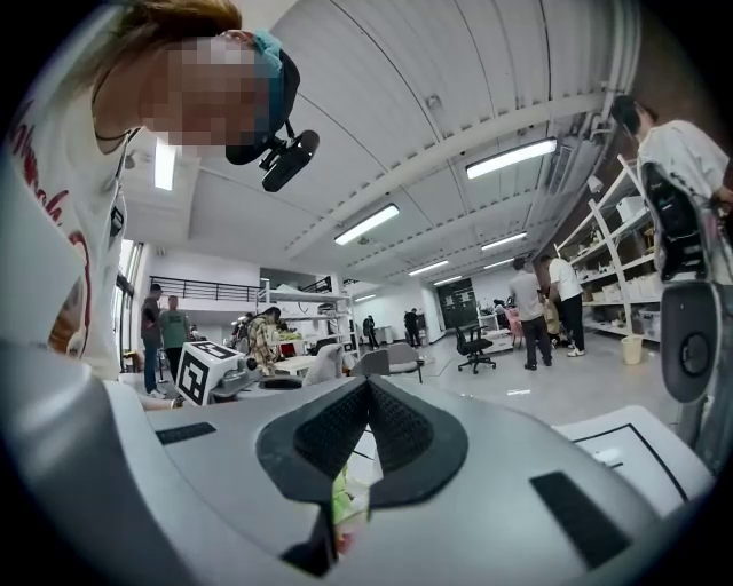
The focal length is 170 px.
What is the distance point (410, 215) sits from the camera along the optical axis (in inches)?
122.36

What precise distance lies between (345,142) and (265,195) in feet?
4.27

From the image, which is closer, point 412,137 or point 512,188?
point 412,137

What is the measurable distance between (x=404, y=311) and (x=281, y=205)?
4.06 meters

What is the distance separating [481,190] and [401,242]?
2.11 meters

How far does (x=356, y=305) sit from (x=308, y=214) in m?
3.16

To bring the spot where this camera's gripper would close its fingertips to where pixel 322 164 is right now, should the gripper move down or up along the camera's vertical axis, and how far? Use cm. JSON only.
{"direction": "up", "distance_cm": 157.4}

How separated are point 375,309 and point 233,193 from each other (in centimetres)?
426.1

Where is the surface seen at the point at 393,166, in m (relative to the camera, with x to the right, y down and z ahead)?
(0.306, -1.618, 1.945)

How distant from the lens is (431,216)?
320.9 centimetres

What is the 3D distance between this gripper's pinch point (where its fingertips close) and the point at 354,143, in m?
2.22

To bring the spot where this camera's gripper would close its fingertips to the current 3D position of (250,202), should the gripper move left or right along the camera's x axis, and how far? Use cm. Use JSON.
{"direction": "left", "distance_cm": 170.5}

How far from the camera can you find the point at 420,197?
2617 mm

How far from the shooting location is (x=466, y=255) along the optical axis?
504.0 cm

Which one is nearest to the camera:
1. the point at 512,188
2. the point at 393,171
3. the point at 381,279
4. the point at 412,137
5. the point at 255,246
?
the point at 412,137

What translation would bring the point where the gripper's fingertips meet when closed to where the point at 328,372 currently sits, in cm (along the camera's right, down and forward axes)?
(-3.8, 3.5, 6.8)

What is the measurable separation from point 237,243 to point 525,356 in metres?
5.73

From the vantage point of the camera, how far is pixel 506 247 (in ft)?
14.84

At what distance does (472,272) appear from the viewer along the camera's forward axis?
5083 mm

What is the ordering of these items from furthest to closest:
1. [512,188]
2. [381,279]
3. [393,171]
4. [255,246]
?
[381,279] > [255,246] > [512,188] > [393,171]

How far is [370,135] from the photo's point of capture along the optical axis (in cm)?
148.6

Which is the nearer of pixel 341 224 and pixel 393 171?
pixel 393 171

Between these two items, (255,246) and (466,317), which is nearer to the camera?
(255,246)

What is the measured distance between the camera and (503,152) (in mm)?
1333

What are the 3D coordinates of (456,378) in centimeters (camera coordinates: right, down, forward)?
(139.4, 140.2, 244.4)

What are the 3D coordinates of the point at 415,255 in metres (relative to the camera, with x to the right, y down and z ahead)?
(1.357, -1.063, 5.019)

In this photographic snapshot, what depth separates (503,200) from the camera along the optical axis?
2684 mm
